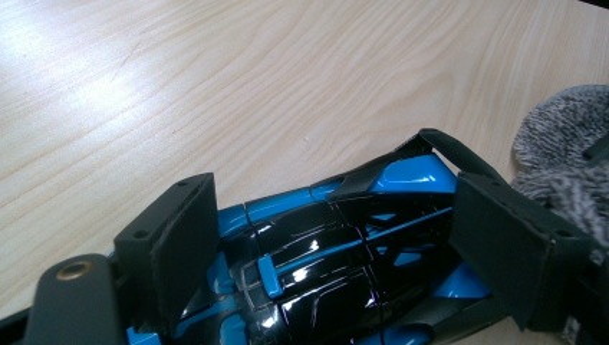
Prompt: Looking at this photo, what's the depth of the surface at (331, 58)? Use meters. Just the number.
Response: 0.208

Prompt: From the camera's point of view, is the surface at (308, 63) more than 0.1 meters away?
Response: Yep.

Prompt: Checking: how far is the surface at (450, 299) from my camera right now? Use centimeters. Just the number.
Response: 8.1

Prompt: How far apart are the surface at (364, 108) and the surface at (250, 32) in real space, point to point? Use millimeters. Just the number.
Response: 103

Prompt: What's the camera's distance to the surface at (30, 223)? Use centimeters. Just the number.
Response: 12.7

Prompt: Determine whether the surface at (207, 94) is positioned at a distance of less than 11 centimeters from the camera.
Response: Nope.

